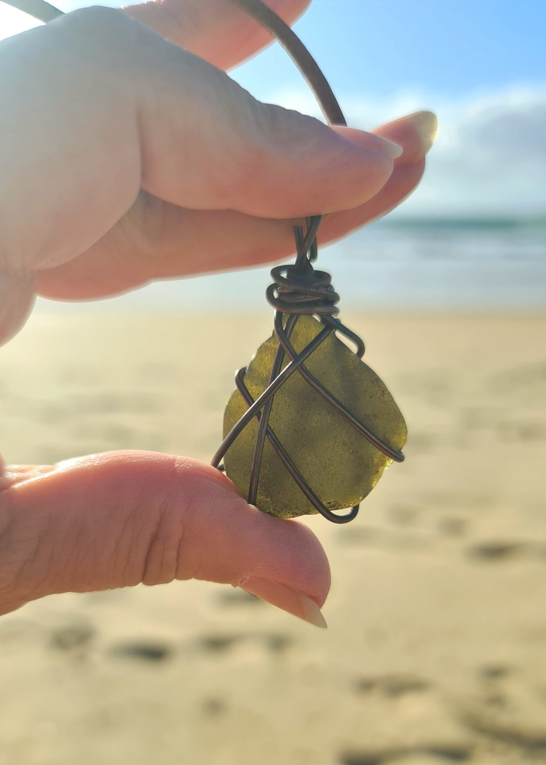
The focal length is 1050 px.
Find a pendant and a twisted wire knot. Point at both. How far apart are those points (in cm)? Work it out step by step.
Pendant: at (309, 404), depth ≈ 15.1 cm
Twisted wire knot: at (303, 280), depth ≈ 14.6 cm
Gap across the image ≈ 1.7 cm
Depth gap = 15.1 − 14.6 = 0.5 cm
Total distance = √(gap across the image² + depth gap²) = √(1.7² + 0.5²) = 1.8 cm
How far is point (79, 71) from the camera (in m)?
0.137
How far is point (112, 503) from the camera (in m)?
0.153
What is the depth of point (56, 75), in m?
0.136
